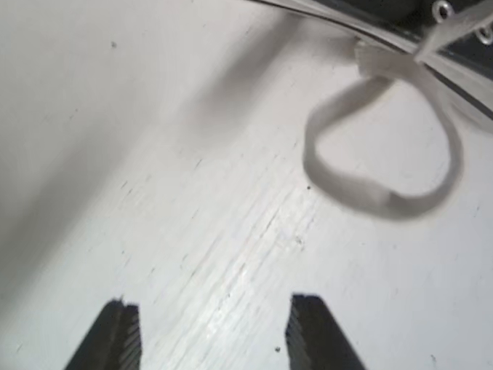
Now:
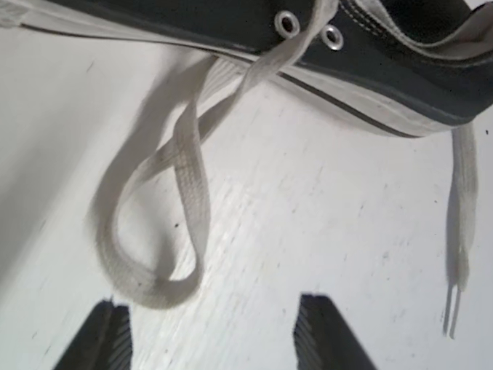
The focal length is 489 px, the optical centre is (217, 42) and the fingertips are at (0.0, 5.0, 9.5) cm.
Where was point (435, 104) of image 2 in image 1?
out of view
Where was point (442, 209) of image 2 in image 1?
out of view
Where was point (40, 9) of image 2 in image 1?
out of view
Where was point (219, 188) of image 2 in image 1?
[349, 163]
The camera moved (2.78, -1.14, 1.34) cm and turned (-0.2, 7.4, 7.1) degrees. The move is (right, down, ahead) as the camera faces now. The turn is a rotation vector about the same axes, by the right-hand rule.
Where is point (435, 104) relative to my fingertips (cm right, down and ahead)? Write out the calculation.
Same point in image 1: out of view, so can't triangulate
Estimated depth ≈ 17.6 cm
Right of the camera = (x − centre x) × depth / focal length = (435 − 217) × 17.6 / 489 = 7.8 cm
Down from the camera = (y − centre y) × depth / focal length = (104 − 42) × 17.6 / 489 = 2.2 cm
From the fingertips = (right, down, depth) − fingertips = (7.8, 2.2, 17.6) − (0.0, 5.0, 9.5) = (7.8, -2.8, 8.1) cm
Would the fingertips close on that exact spot? no
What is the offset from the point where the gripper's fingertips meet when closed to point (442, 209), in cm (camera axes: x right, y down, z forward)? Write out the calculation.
Same point in image 1: out of view, so can't triangulate
Estimated depth ≈ 22.2 cm
Right of the camera ≈ 10.2 cm
Down from the camera ≈ 7.1 cm
From the fingertips = (right, down, depth) − fingertips = (10.2, 7.1, 22.2) − (0.0, 5.0, 9.5) = (10.2, 2.1, 12.7) cm
Would the fingertips close on that exact spot? no
